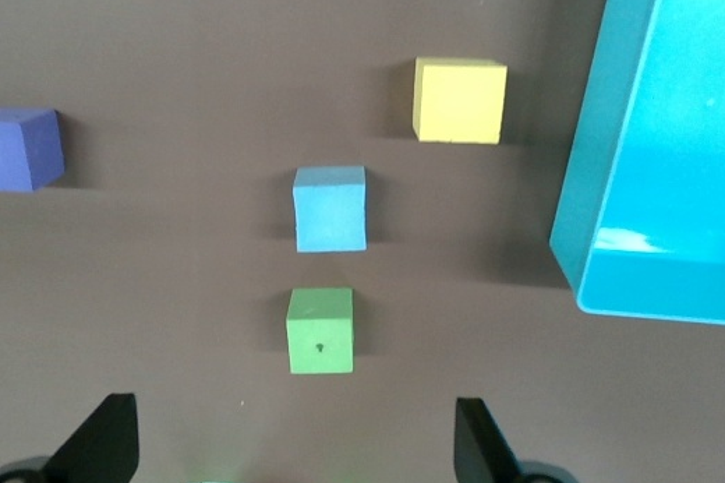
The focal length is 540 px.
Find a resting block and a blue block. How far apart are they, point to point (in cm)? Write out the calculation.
Resting block: at (6, 148), depth ≈ 44.4 cm
Blue block: at (328, 193), depth ≈ 44.8 cm
Gap across the image ≈ 26.9 cm
Depth gap = 44.8 - 44.4 = 0.4 cm
Total distance = sqrt(gap across the image^2 + depth gap^2) = sqrt(26.9^2 + 0.4^2) = 26.9 cm
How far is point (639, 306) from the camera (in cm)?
43.6
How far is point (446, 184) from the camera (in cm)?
50.5
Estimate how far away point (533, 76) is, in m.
0.466
